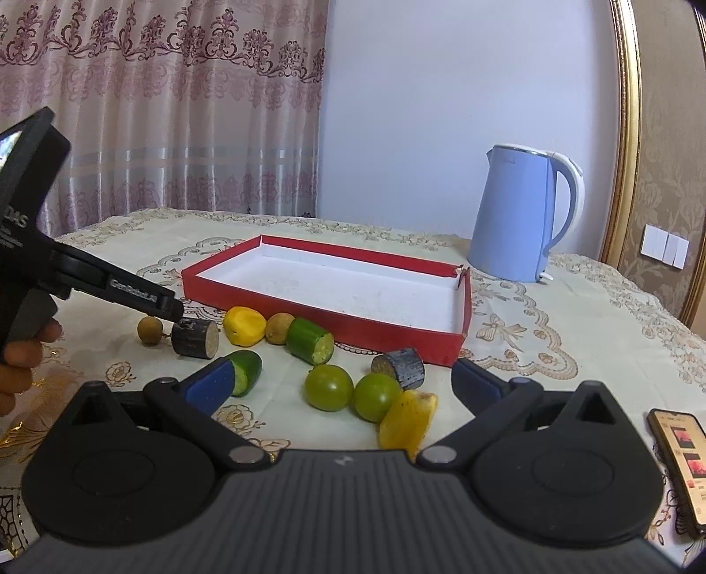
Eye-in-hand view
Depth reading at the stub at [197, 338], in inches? 10.0 inches
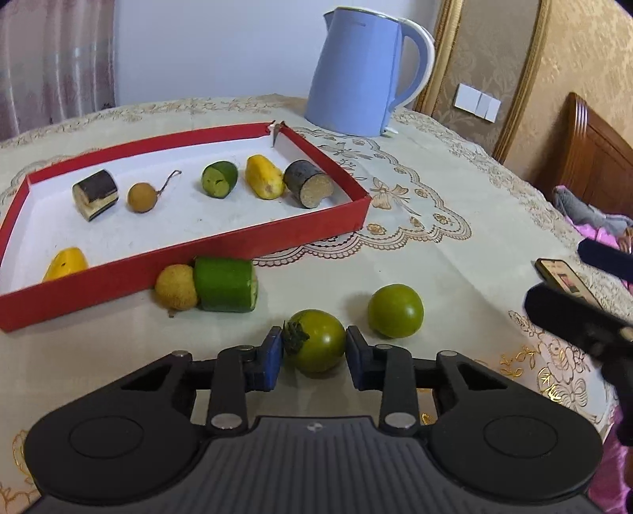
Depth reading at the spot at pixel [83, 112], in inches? 32.6 inches
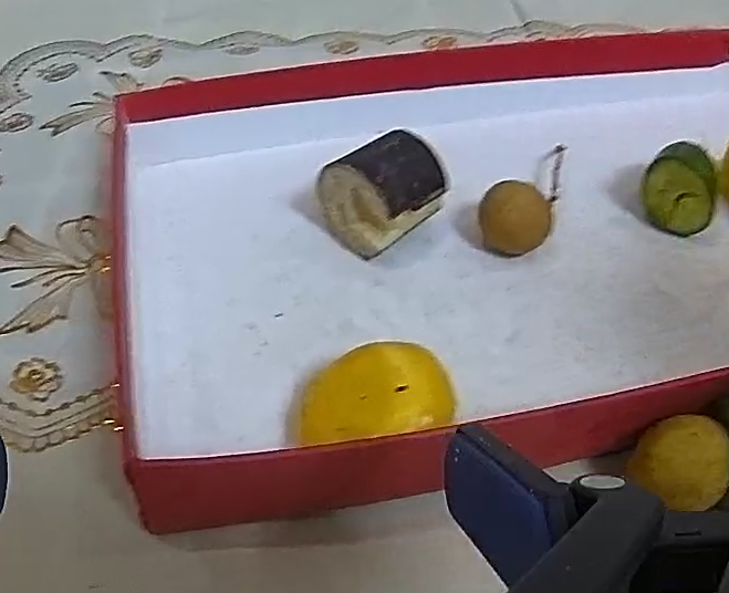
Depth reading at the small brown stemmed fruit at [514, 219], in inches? 11.4 inches
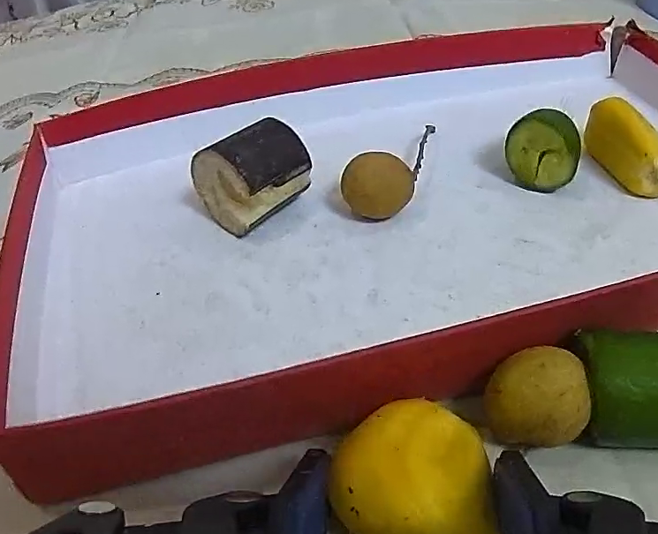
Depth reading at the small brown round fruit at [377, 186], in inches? 9.7 inches
